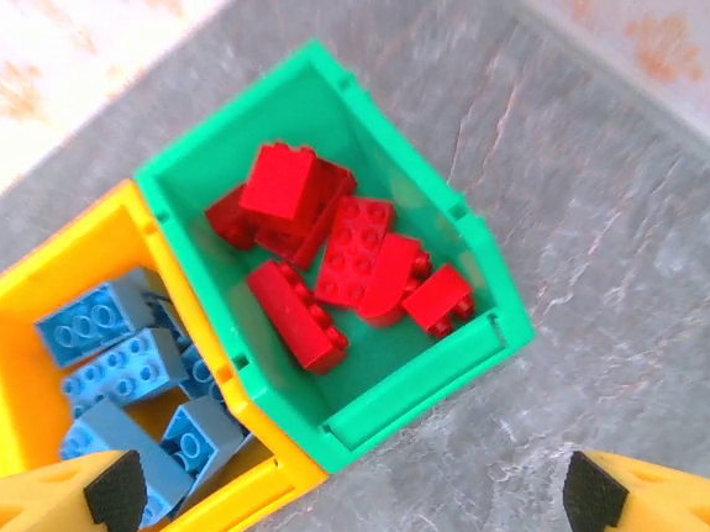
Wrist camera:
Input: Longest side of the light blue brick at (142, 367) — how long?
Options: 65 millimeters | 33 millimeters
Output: 65 millimeters
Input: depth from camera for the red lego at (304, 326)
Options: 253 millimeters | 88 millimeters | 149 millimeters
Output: 253 millimeters
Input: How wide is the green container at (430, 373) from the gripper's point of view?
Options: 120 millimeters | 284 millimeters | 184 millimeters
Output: 120 millimeters
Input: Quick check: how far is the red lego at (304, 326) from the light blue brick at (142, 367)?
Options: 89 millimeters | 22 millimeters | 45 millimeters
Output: 89 millimeters
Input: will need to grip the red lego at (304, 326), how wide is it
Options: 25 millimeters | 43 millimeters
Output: 25 millimeters
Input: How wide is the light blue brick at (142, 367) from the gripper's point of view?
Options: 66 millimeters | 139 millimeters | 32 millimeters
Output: 32 millimeters
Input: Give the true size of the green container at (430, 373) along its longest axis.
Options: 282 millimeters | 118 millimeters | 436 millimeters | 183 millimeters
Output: 183 millimeters
